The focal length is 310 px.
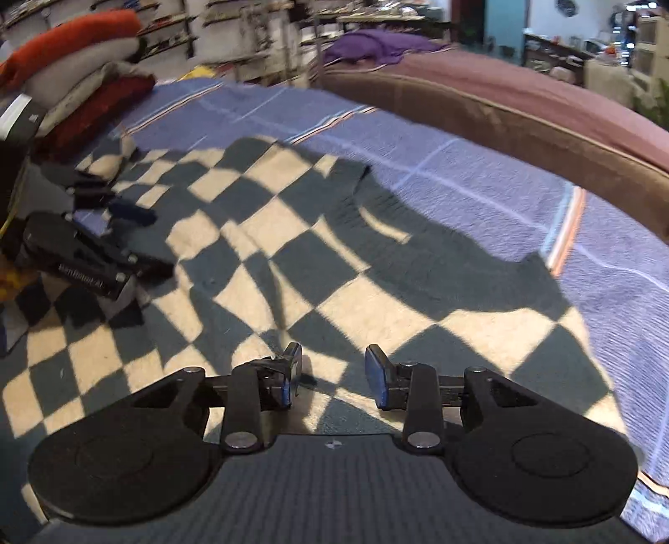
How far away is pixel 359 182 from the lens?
0.925ft

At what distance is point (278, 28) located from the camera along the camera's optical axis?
272.0cm

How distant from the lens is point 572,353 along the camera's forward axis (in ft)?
0.482

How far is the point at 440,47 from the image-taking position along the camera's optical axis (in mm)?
967

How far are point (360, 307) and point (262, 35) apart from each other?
3687mm

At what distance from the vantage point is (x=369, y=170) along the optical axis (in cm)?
29.5

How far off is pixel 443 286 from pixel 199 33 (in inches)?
130.15

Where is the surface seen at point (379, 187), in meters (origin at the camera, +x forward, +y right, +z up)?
(0.275, 0.038, 0.081)

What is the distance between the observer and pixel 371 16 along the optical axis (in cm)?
226.6

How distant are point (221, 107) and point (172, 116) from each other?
0.095 m

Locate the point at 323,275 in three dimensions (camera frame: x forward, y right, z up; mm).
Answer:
(215, -9, 1)

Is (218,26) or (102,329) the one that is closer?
(102,329)

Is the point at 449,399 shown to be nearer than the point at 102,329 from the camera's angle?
Yes

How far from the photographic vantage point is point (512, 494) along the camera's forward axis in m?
0.037

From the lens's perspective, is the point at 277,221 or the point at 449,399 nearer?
the point at 449,399

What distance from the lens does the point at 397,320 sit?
0.611ft

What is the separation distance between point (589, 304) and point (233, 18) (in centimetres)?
354.3
